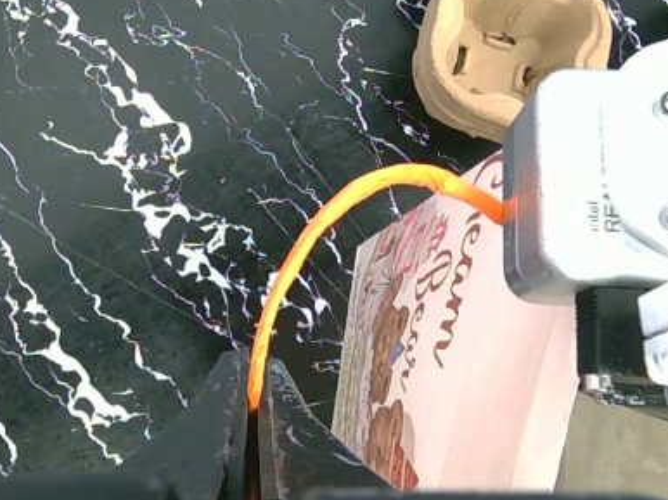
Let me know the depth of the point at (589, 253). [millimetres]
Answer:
120
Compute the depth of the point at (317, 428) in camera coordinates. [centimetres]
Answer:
10.4
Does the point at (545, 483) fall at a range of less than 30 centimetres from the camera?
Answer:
Yes
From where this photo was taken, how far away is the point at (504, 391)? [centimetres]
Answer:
18.9
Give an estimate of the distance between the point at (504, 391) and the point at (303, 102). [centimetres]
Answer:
29.4
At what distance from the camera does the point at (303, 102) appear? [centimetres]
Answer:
44.2
